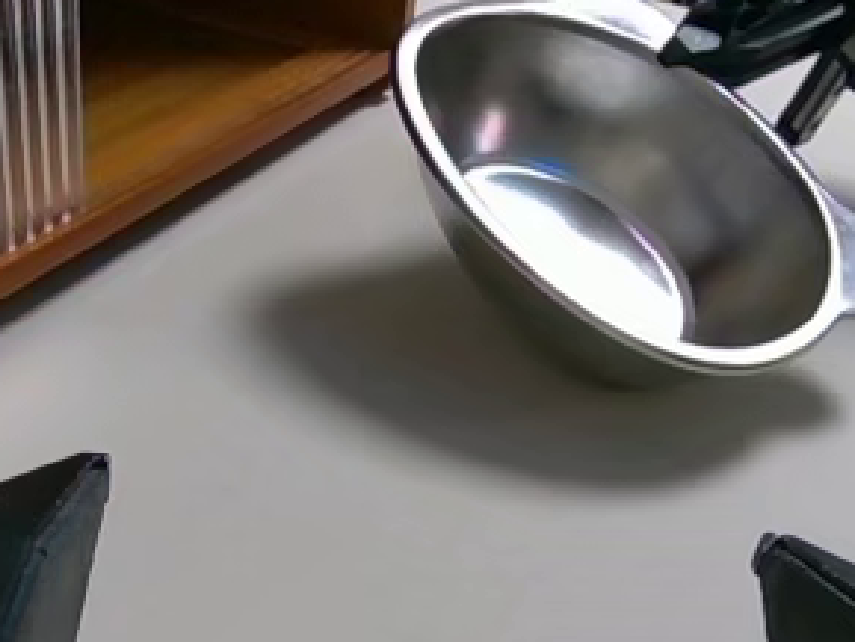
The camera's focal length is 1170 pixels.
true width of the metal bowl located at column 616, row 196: 14 centimetres
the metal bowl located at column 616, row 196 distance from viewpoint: 37 centimetres
